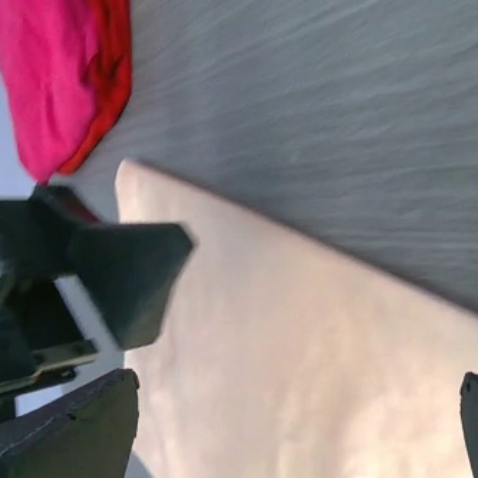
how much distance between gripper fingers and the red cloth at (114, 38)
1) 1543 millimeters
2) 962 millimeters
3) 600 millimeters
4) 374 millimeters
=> 4) 374 millimeters
